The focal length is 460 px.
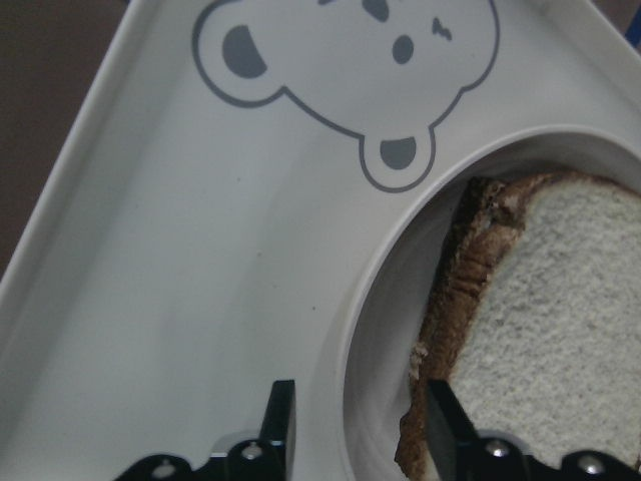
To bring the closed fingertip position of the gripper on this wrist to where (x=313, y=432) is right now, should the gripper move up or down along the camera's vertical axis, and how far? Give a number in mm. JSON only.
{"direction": "down", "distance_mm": 25}

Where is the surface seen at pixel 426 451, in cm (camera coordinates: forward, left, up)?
(17.8, -4.0, -8.0)

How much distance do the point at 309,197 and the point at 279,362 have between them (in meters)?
0.068

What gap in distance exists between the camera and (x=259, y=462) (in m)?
0.107

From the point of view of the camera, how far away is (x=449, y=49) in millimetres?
191

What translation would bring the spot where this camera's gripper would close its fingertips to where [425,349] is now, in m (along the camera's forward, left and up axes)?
(0.034, -0.030, 0.013)

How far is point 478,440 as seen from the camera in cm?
11.6

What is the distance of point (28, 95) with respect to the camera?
0.140 m

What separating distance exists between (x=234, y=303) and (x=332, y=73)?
0.308ft

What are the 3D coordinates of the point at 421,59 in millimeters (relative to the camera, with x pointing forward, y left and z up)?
(187, -39, 73)

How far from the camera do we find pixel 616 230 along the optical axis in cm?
18.9

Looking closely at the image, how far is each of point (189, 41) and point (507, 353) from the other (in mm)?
162

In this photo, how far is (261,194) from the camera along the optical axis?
0.172 metres

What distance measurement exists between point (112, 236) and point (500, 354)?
0.149 m

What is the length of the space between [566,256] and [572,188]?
0.086ft

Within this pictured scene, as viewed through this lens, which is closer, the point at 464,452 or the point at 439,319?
the point at 464,452

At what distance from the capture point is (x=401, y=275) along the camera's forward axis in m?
0.203

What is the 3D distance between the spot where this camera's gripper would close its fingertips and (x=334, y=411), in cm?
4.7

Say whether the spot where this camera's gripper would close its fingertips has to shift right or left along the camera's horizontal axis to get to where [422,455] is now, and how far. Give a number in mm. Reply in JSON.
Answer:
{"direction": "right", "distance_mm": 26}

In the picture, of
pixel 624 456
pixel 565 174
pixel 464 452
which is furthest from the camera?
pixel 624 456

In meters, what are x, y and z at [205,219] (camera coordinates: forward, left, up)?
(0.166, 0.042, 0.008)

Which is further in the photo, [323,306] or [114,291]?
[323,306]

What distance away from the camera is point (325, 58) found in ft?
0.564

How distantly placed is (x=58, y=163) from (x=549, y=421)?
0.205 metres

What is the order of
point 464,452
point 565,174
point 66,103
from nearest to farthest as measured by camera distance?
point 464,452, point 66,103, point 565,174

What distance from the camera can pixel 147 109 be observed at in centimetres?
15.2

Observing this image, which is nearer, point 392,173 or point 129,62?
point 129,62
